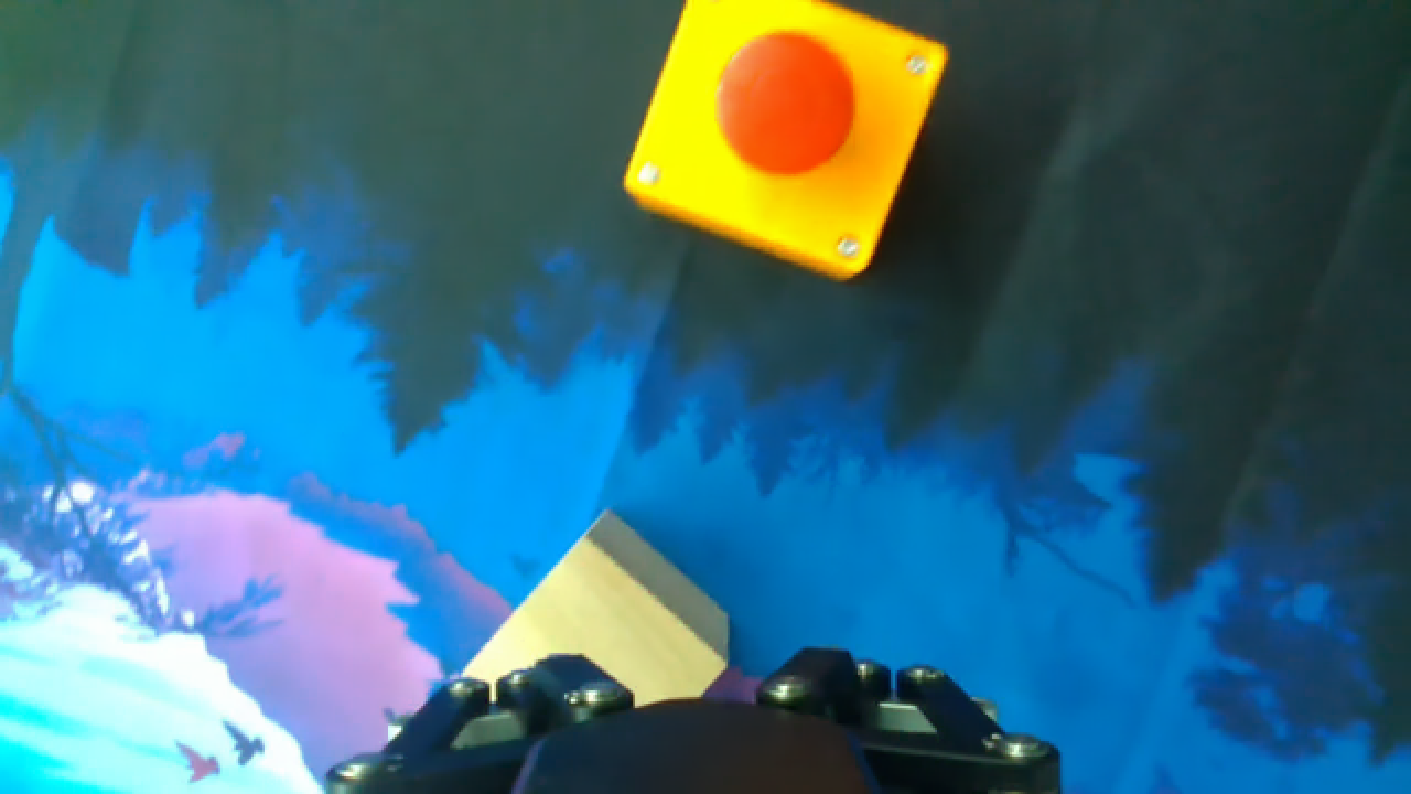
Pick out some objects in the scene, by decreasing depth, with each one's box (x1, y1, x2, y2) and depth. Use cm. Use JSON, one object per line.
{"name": "wooden block", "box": [465, 512, 728, 706], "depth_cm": 31.1}
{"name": "yellow box red button", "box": [624, 0, 948, 280], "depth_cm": 27.3}

